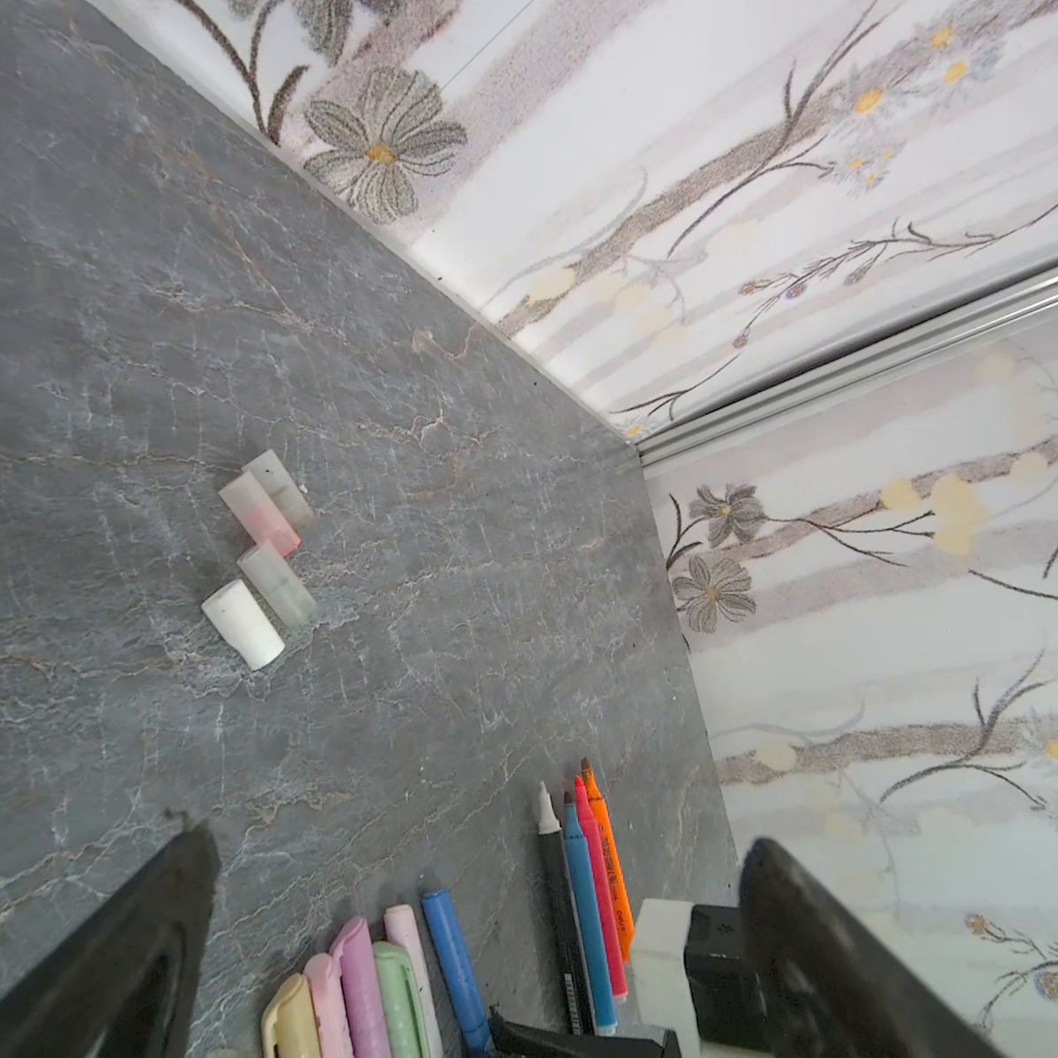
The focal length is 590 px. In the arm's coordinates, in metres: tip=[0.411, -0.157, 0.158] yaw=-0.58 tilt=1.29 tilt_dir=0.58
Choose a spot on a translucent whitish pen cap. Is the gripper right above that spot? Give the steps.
Translucent whitish pen cap: pixel (233, 611)
Spot straight below the gripper: (59, 902)
Gap right in the picture ≈ 0.021 m
Gap up in the picture ≈ 0.088 m
Picture right, in the arm's axes = (cos(yaw), sin(yaw)) = (cos(-0.58), sin(-0.58)) = (0.836, -0.548)
Picture up, in the arm's axes = (-sin(yaw), cos(yaw)) = (0.548, 0.836)
Move = gap right × picture right + gap up × picture up = 0.021 × (0.836, -0.548) + 0.088 × (0.548, 0.836) = (0.066, 0.062) m
New position = tip + move = (0.411, -0.157) + (0.066, 0.062) = (0.477, -0.095) m
Length of the move = √(0.066² + 0.062²) = 0.091 m
Lined up (within 0.02 m)? 0.091 ≥ 0.02, so no
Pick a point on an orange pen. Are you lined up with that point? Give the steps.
Orange pen: pixel (597, 802)
Spot straight below the gripper: (59, 902)
Gap right in the picture ≈ 0.315 m
Gap up in the picture ≈ 0.072 m
Picture right, in the arm's axes = (cos(yaw), sin(yaw)) = (cos(-0.58), sin(-0.58)) = (0.836, -0.548)
Picture up, in the arm's axes = (-sin(yaw), cos(yaw)) = (0.548, 0.836)
Move = gap right × picture right + gap up × picture up = 0.315 × (0.836, -0.548) + 0.072 × (0.548, 0.836) = (0.303, -0.112) m
New position = tip + move = (0.411, -0.157) + (0.303, -0.112) = (0.714, -0.269) m
Length of the move = √(0.303² + (-0.112)²) = 0.323 m
Lined up (within 0.02 m)? 0.323 ≥ 0.02, so no
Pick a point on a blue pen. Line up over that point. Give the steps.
Blue pen: pixel (579, 865)
Spot straight below the gripper: (59, 902)
Gap right in the picture ≈ 0.283 m
Gap up in the picture ≈ 0.033 m
Picture right, in the arm's axes = (cos(yaw), sin(yaw)) = (cos(-0.58), sin(-0.58)) = (0.836, -0.548)
Picture up, in the arm's axes = (-sin(yaw), cos(yaw)) = (0.548, 0.836)
Move = gap right × picture right + gap up × picture up = 0.283 × (0.836, -0.548) + 0.033 × (0.548, 0.836) = (0.255, -0.127) m
New position = tip + move = (0.411, -0.157) + (0.255, -0.127) = (0.666, -0.284) m
Length of the move = √(0.255² + (-0.127)²) = 0.285 m
Lined up before the move (within 0.02 m)? 0.285 ≥ 0.02, so no
